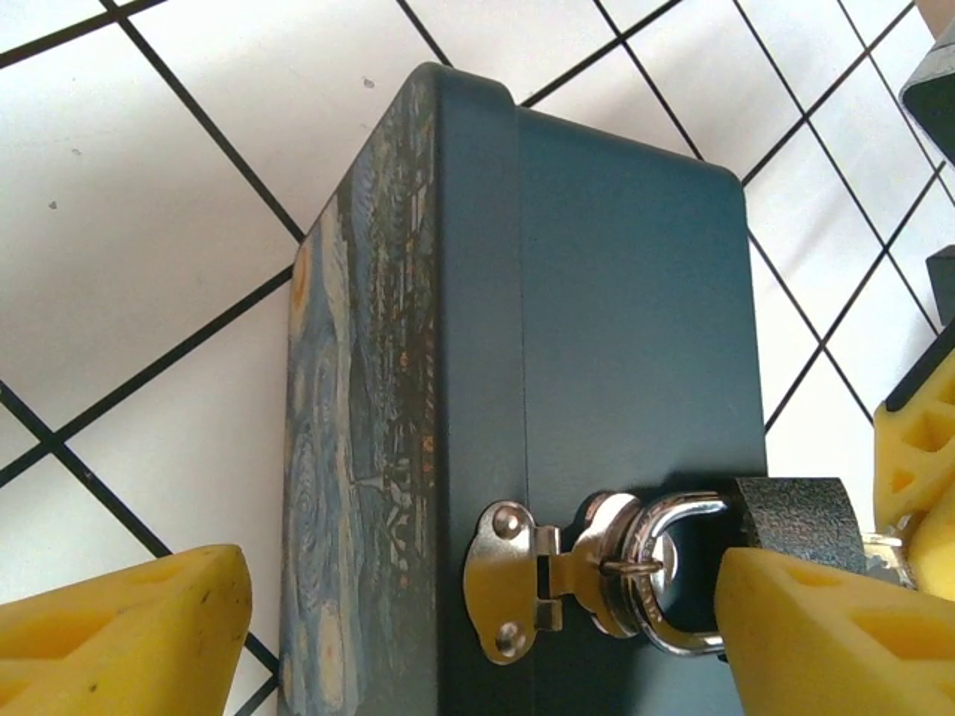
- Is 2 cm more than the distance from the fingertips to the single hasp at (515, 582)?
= yep
